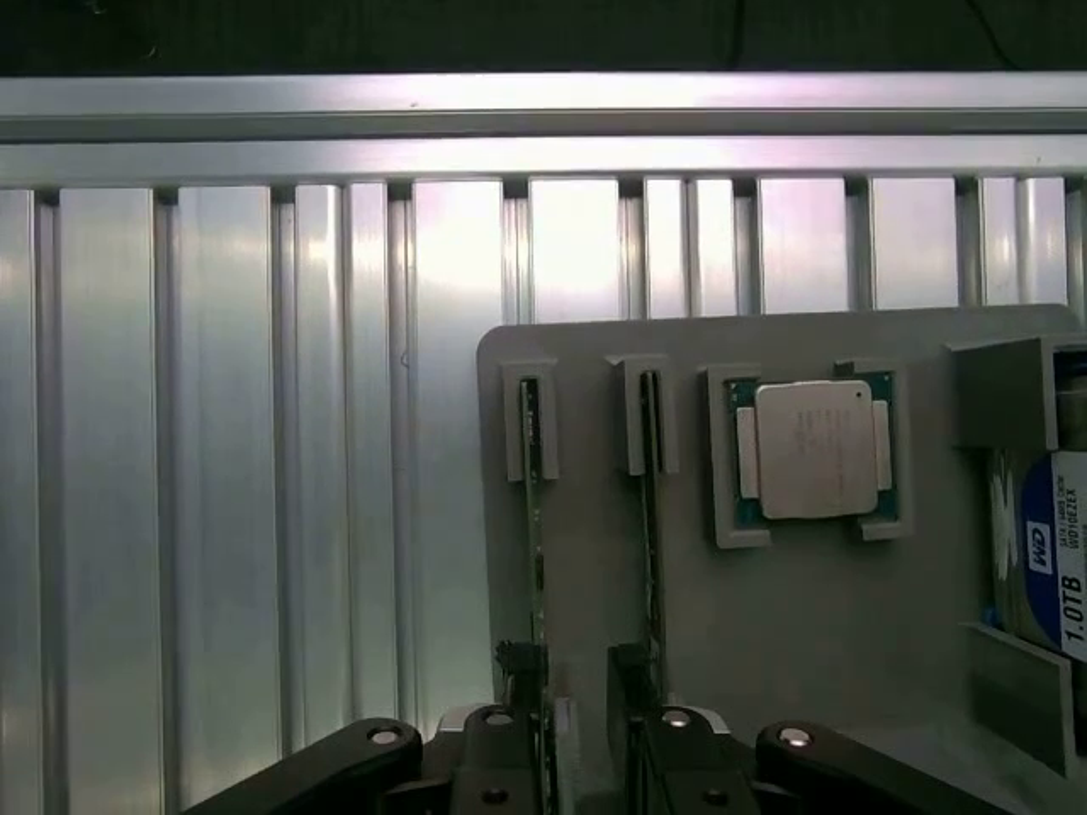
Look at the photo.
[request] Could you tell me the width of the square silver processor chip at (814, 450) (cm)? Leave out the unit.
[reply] 3.8
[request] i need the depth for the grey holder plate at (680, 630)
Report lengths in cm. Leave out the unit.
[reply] 22.0
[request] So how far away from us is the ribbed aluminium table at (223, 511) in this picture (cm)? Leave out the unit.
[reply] 22.4
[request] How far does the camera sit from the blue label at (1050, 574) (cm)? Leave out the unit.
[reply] 19.5
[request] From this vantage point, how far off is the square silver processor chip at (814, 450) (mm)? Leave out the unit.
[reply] 210
